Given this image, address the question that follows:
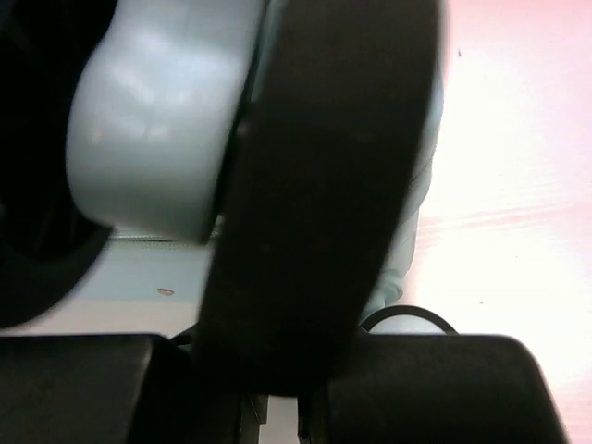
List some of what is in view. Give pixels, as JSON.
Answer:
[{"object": "blurred black wheel", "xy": [314, 185]}]

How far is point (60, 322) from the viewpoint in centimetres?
27.0

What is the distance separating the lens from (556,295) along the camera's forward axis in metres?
0.20

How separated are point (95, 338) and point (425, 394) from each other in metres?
0.03

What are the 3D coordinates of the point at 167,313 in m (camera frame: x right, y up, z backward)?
(-0.089, -0.066, -0.251)

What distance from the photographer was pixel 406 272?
0.23 meters

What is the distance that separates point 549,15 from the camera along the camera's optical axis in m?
0.34

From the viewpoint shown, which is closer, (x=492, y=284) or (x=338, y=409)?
(x=338, y=409)

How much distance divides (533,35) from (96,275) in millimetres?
428

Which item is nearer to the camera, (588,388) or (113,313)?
(588,388)

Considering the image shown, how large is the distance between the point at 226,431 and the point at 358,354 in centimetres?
3.2

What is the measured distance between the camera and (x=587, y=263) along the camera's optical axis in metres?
0.20

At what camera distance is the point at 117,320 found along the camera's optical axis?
0.846 ft

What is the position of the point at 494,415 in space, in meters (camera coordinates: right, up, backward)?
(0.016, -0.016, -0.028)

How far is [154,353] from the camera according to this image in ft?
0.10

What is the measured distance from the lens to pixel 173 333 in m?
0.24

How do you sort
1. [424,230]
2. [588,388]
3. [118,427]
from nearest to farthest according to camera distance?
[118,427]
[588,388]
[424,230]
